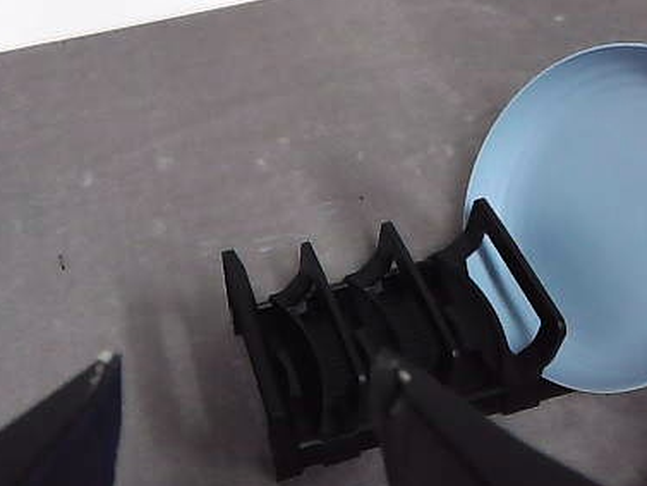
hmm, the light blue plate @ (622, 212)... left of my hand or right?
Right.
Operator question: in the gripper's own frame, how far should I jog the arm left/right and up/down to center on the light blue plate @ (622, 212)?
Right 224 mm and down 89 mm.
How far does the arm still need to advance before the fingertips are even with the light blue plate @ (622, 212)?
339 mm.
